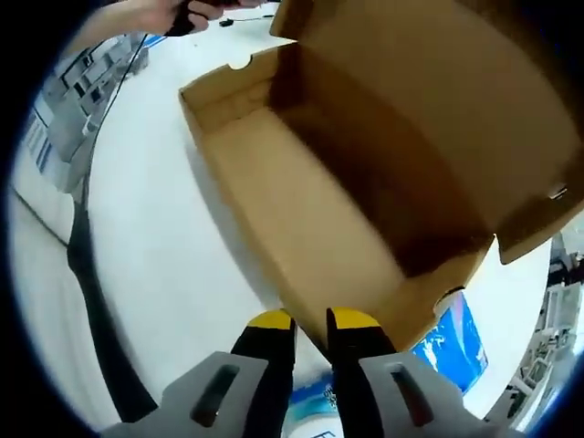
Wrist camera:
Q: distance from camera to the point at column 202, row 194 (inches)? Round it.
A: Its depth is about 7 inches.
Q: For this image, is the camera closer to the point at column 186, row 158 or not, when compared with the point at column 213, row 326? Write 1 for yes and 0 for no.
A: 0
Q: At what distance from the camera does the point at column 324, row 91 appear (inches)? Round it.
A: Maybe 7 inches.
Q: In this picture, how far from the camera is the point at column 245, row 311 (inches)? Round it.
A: Somewhere near 6 inches.
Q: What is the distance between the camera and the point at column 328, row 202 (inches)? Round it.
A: Looks like 8 inches.
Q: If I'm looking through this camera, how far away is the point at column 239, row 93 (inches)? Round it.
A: The camera is 7 inches from the point at column 239, row 93.
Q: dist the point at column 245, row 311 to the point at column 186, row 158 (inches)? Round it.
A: My estimate is 8 inches.
